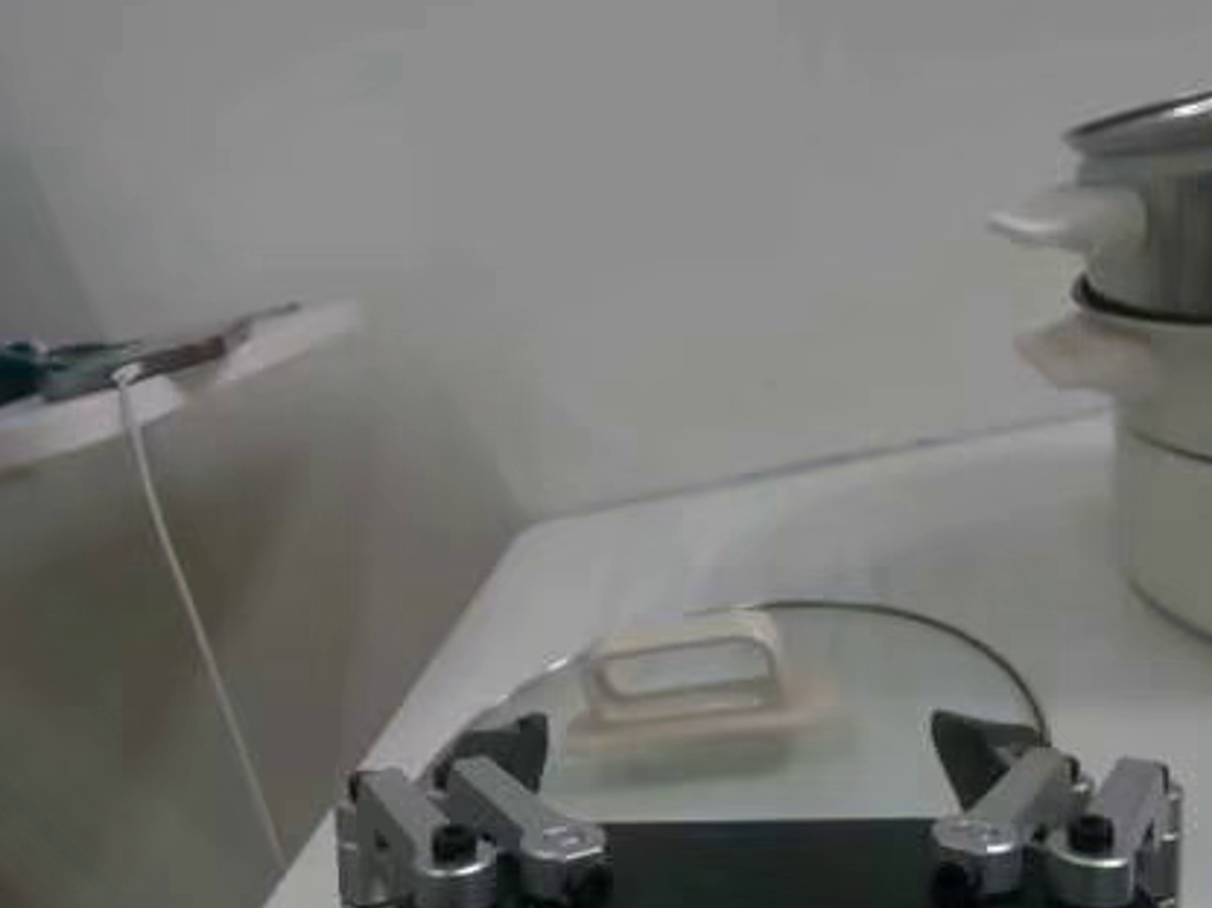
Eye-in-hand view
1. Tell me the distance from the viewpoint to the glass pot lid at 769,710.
39.6 cm
